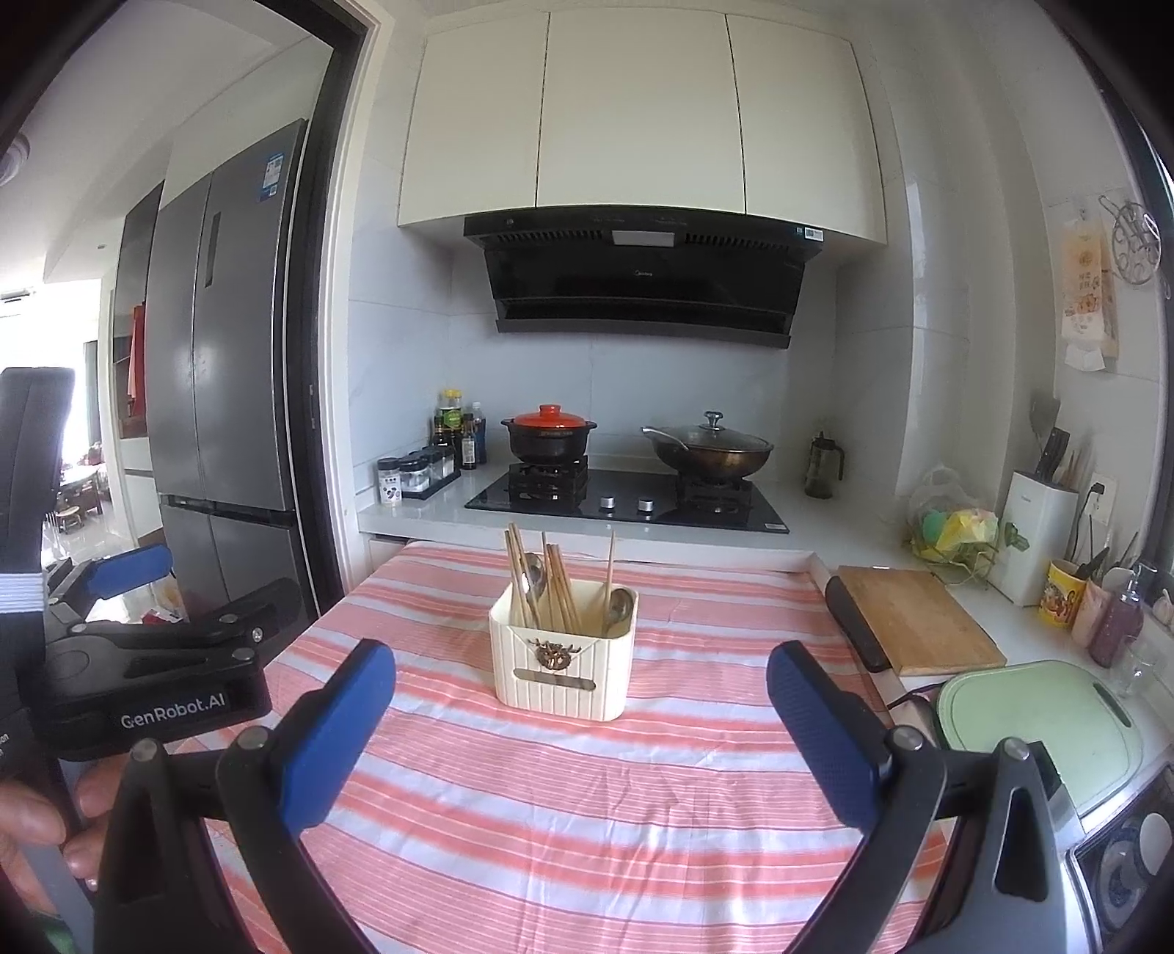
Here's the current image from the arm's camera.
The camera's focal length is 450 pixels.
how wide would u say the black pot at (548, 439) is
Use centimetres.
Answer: About 20.1 cm, judging by the image.
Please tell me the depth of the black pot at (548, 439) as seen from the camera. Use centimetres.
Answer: Looks like 110.6 cm.
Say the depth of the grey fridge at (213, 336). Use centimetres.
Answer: It's roughly 85.5 cm from the lens.
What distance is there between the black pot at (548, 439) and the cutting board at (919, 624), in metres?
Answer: Straight line: 0.898 m.
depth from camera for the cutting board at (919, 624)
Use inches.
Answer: The cutting board at (919, 624) sits about 20.4 in away.
